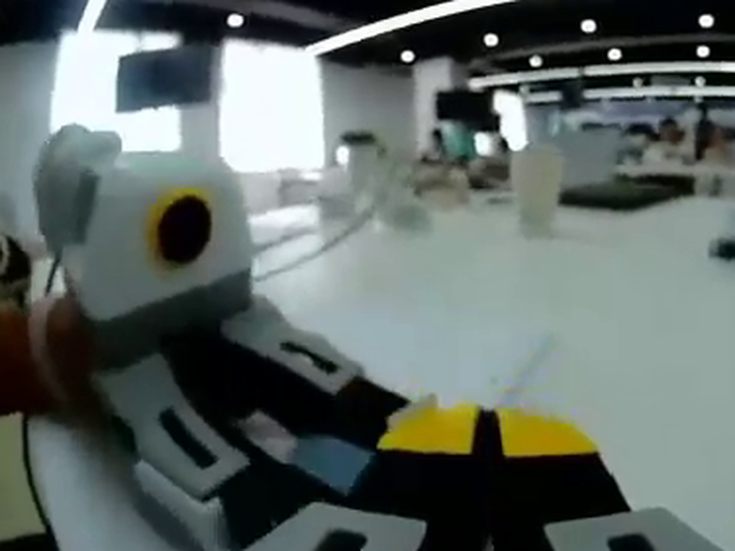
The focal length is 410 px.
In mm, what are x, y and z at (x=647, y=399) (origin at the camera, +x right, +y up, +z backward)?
(130, -65, -163)

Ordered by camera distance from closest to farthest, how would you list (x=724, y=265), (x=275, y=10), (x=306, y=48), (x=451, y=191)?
1. (x=724, y=265)
2. (x=451, y=191)
3. (x=275, y=10)
4. (x=306, y=48)

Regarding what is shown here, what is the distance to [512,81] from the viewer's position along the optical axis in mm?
4936

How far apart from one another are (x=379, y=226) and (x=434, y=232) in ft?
0.40

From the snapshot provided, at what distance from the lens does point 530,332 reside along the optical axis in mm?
264

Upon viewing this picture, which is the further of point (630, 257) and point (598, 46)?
point (598, 46)

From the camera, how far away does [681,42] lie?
3676 mm

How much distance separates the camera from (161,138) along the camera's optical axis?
12.581 ft

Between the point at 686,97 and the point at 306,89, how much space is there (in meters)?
5.12

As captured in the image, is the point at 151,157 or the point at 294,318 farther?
the point at 294,318

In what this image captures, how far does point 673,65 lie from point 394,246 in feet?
19.02

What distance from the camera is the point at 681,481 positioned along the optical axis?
0.11 meters

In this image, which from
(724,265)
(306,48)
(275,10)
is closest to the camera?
(724,265)

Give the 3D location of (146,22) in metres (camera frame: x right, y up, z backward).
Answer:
(-2.608, 2.486, -3.439)

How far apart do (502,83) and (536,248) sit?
5.44 meters

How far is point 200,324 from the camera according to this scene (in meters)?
0.15

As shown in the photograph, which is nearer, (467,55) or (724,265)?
(724,265)

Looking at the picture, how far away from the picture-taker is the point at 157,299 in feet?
0.43

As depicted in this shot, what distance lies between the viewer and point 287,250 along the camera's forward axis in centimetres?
61.6

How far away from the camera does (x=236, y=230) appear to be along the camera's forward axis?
155mm

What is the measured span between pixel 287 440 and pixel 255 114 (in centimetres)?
496.3

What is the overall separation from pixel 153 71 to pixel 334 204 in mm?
1797

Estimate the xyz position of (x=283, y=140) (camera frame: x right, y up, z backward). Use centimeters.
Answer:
(-108.8, 159.6, -487.0)
